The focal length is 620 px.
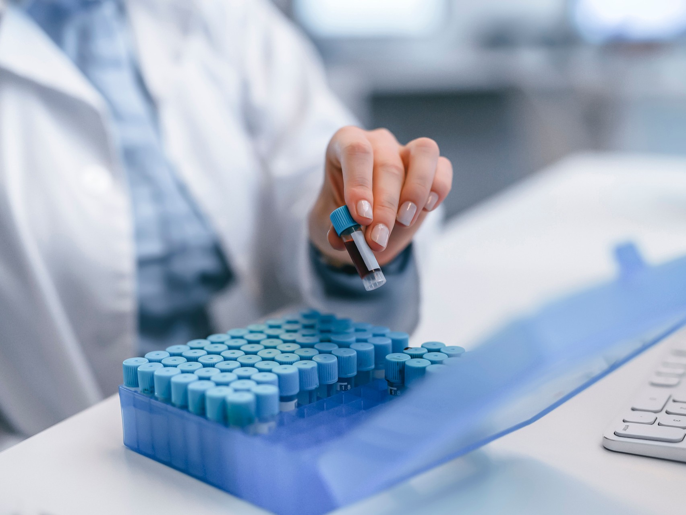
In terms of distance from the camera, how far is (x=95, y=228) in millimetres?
567

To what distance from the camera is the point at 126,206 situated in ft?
1.93

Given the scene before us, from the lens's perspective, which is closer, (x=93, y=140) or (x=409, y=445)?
(x=409, y=445)

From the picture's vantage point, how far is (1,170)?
533 millimetres

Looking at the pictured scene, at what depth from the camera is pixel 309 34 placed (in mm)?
2603

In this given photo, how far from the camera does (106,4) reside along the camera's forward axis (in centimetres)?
64

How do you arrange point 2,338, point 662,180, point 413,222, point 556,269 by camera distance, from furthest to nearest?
point 662,180
point 556,269
point 2,338
point 413,222

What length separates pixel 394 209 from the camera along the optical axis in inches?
14.8

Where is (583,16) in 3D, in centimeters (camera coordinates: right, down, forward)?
(97, -97, 248)

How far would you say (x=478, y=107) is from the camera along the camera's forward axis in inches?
101

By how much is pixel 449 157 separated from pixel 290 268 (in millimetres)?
2029

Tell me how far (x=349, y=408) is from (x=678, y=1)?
2.62 m

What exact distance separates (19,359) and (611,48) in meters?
2.53

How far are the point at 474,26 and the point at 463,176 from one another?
0.67m

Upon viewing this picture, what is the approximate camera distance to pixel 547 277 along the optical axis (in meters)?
0.63

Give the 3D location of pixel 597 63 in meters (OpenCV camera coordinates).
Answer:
(0.99, -0.76, 2.40)

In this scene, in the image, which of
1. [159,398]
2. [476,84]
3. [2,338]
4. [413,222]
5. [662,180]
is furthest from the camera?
[476,84]

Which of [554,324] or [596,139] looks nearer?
[554,324]

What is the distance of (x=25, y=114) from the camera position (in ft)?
1.86

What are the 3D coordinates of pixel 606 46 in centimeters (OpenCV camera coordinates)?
(107, -85, 248)

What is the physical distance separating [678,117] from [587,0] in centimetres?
61

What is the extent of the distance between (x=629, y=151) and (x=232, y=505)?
263cm

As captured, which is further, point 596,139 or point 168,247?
point 596,139
